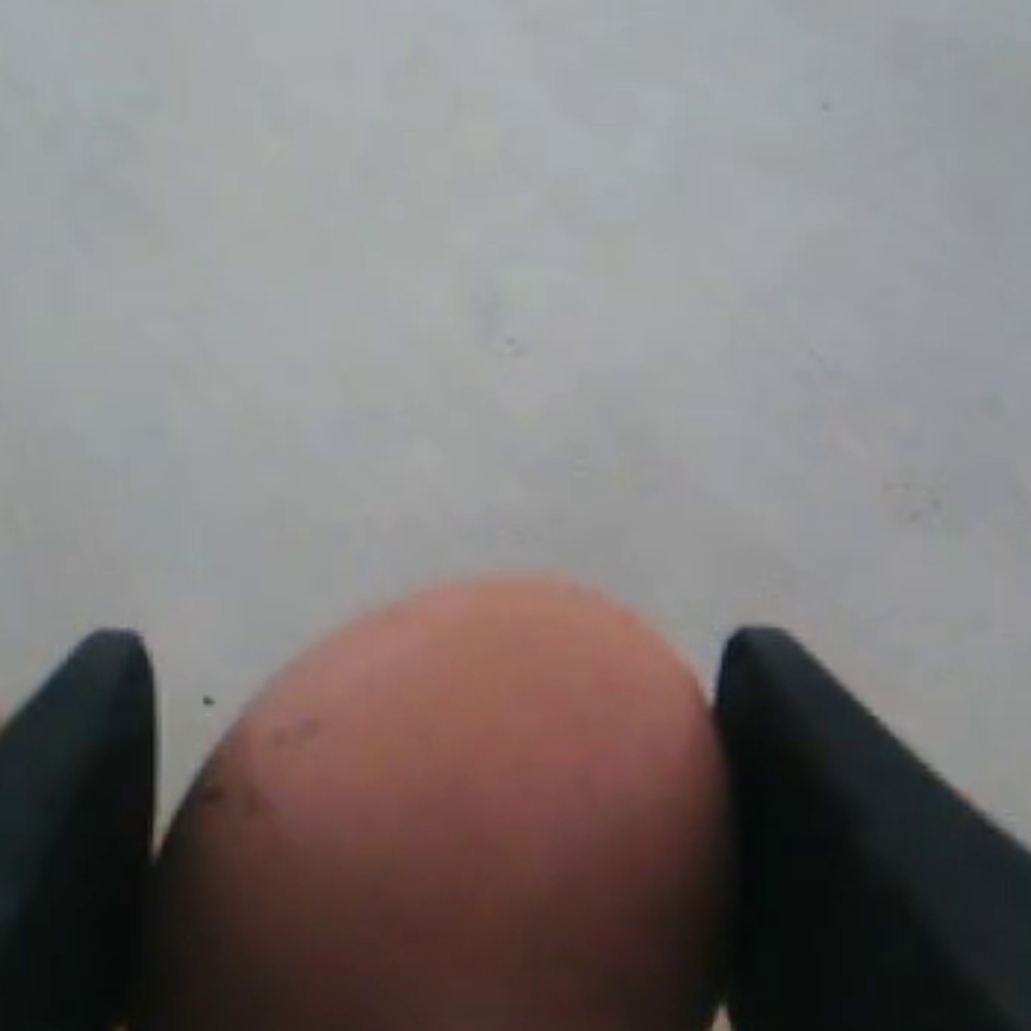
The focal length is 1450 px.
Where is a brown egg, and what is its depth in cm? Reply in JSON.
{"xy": [440, 896], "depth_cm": 8.7}
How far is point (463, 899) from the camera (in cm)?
8.7
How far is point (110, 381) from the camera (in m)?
0.273
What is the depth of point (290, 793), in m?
0.094
